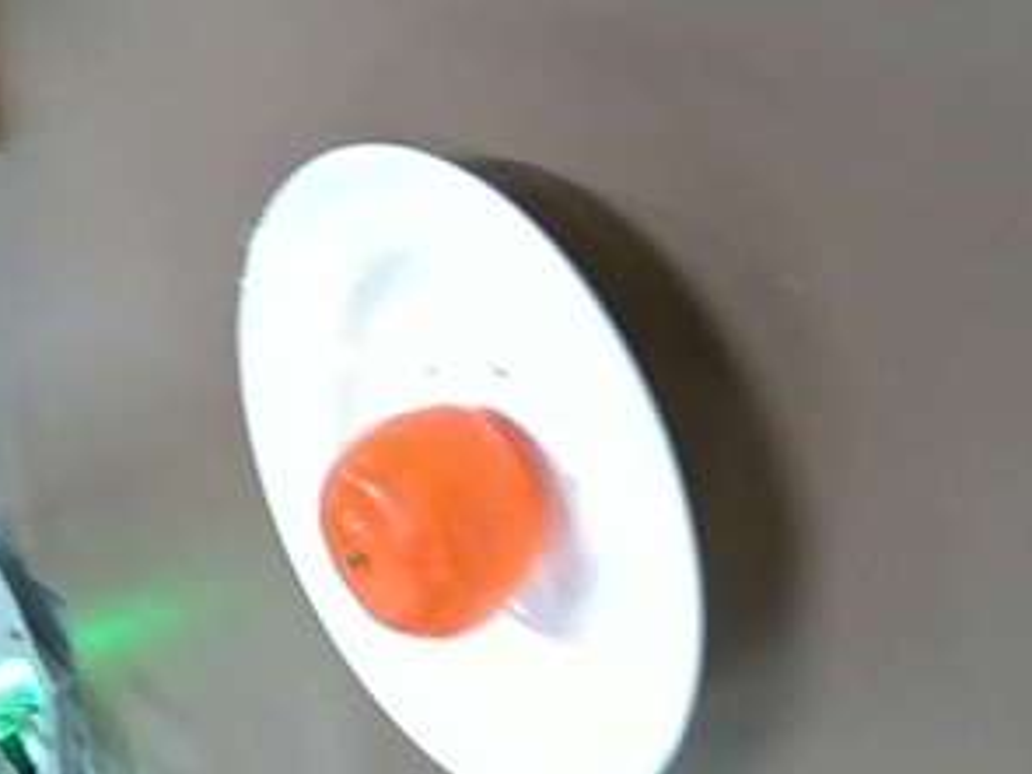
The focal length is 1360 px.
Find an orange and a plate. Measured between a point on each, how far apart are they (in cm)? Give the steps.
Orange: at (428, 516), depth ~ 39.0 cm
Plate: at (599, 698), depth ~ 39.9 cm
Gap across the image ~ 7.4 cm
Depth gap = 39.9 - 39.0 = 0.9 cm
Total distance = sqrt(gap across the image**2 + depth gap**2) = sqrt(7.4**2 + 0.9**2) = 7.5 cm
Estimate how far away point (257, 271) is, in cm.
47.6
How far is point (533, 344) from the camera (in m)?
0.390
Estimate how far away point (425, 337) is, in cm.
44.1
